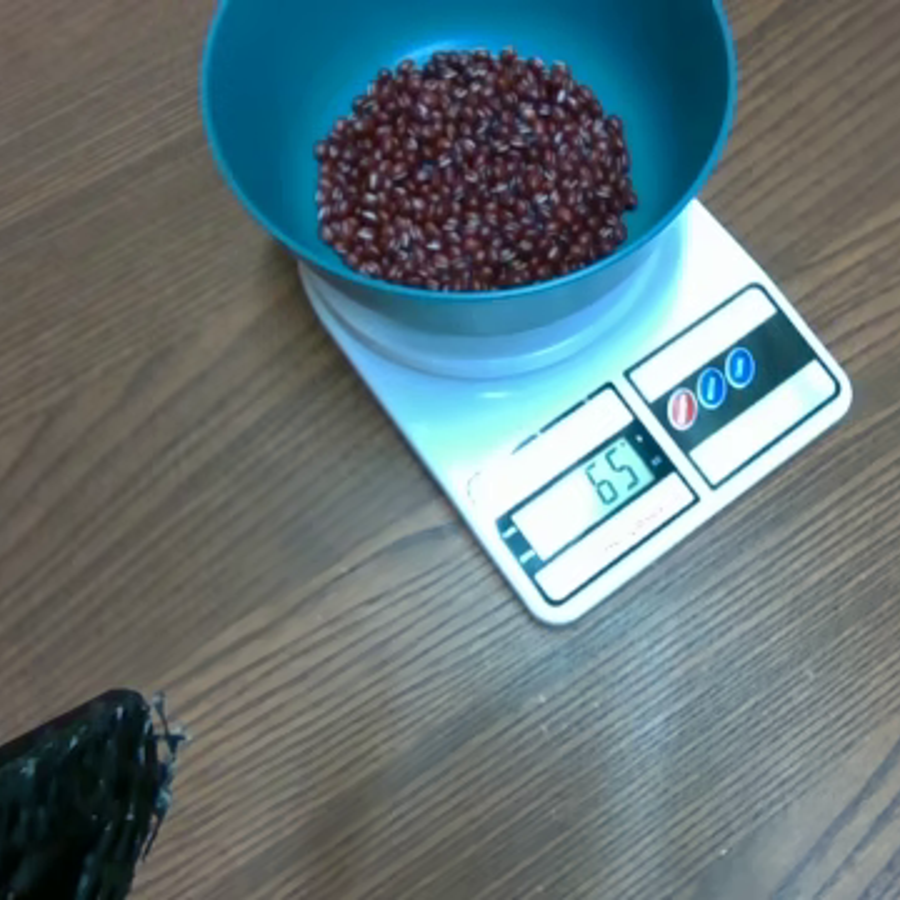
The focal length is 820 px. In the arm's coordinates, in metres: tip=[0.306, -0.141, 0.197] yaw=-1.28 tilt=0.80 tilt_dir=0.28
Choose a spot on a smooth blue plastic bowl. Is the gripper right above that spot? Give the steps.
Smooth blue plastic bowl: pixel (298, 51)
Where the gripper would land: (547, 742)
Gap right in the picture ~ -0.091 m
Gap up in the picture ~ 0.232 m
Picture right, in the arm's axes = (cos(yaw), sin(yaw)) = (cos(-1.28), sin(-1.28)) = (0.287, -0.958)
Picture up, in the arm's axes = (-sin(yaw), cos(yaw)) = (0.958, 0.287)
Move = gap right * picture right + gap up * picture up = -0.091 * (0.287, -0.958) + 0.232 * (0.958, 0.287) = (0.196, 0.154) m
Target = tip + move = (0.306, -0.141) + (0.196, 0.154) = (0.502, 0.013) m
Length of the move = sqrt(0.196**2 + 0.154**2) = 0.249 m
Lined up (within 0.02 m)? 0.249 >= 0.02, so no
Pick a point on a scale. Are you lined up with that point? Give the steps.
Scale: pixel (593, 426)
Where the gripper would land: (547, 742)
Gap right in the picture ~ 0.016 m
Gap up in the picture ~ 0.111 m
Picture right, in the arm's axes = (cos(yaw), sin(yaw)) = (cos(-1.28), sin(-1.28)) = (0.287, -0.958)
Picture up, in the arm's axes = (-sin(yaw), cos(yaw)) = (0.958, 0.287)
Move = gap right * picture right + gap up * picture up = 0.016 * (0.287, -0.958) + 0.111 * (0.958, 0.287) = (0.111, 0.017) m
Target = tip + move = (0.306, -0.141) + (0.111, 0.017) = (0.417, -0.124) m
Length of the move = sqrt(0.111**2 + 0.017**2) = 0.112 m
Lined up (within 0.02 m)? 0.112 >= 0.02, so no
